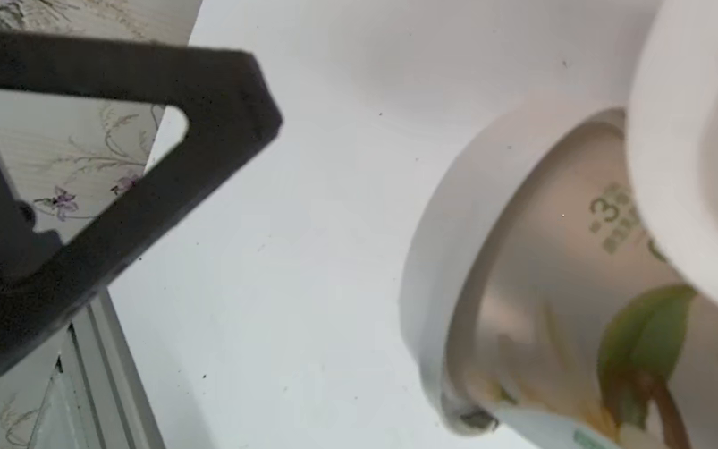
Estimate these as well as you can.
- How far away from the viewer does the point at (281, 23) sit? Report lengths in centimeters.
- Close to 33.6 centimeters.
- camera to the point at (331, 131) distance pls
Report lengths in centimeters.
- Looks like 28.1 centimeters.
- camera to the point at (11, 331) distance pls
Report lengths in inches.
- It's roughly 5.5 inches from the lens.
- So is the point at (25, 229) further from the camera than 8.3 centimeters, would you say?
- Yes.
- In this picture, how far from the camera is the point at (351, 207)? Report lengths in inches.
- Around 10.2 inches.
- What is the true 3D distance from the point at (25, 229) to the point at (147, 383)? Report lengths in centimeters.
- I get 28.6 centimeters.
